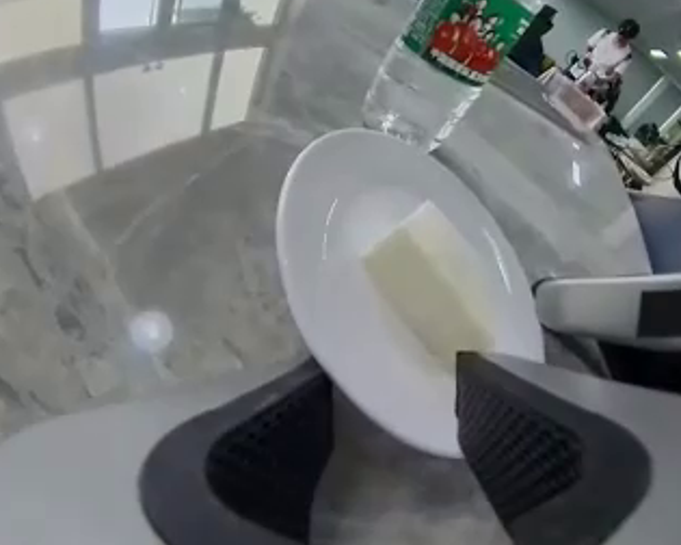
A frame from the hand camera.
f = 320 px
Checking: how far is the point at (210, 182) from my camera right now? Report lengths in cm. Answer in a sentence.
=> The distance between the lens and the point at (210, 182) is 14.2 cm.
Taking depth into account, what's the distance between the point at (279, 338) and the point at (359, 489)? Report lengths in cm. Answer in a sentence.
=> distance from the point at (279, 338) to the point at (359, 489) is roughly 5.7 cm
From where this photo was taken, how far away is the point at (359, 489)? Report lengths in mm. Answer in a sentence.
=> The z-distance from the camera to the point at (359, 489) is 105 mm.
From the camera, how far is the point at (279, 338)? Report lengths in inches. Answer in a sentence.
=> Seen from the camera, the point at (279, 338) lies at a depth of 4.7 in.
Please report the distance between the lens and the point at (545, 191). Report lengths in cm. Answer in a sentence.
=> The range from the camera to the point at (545, 191) is 27.0 cm.
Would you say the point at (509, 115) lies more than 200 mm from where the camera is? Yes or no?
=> yes
